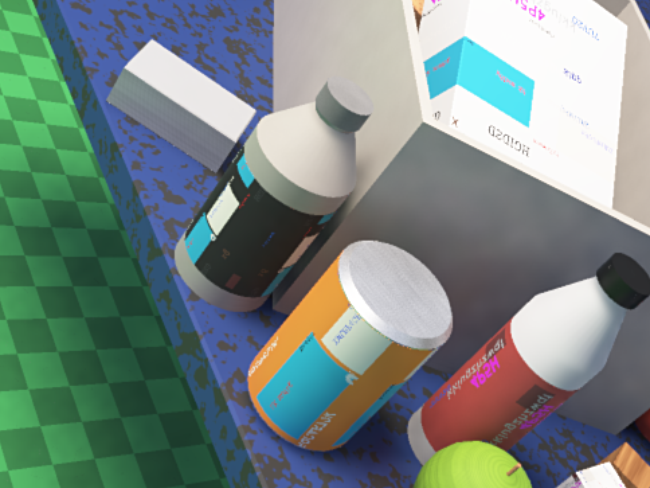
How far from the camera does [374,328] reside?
1.665 feet

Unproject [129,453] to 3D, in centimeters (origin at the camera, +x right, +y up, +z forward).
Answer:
(-24.9, -26.8, 129.3)

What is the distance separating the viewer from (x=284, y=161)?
21.72 inches

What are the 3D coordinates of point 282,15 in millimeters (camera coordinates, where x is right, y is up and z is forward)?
(-36, 197, 875)

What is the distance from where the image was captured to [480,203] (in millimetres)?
585

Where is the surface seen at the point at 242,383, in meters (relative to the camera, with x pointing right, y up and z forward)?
(-0.048, -0.081, 0.584)

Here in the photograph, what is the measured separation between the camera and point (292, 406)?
55.3 cm

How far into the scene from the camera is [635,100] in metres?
0.872

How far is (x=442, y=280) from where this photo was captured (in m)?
0.628

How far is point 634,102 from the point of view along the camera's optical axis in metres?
0.872

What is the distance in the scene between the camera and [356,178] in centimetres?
59.6

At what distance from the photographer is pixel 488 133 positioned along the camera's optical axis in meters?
0.641

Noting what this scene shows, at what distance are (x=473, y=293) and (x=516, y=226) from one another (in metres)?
0.061
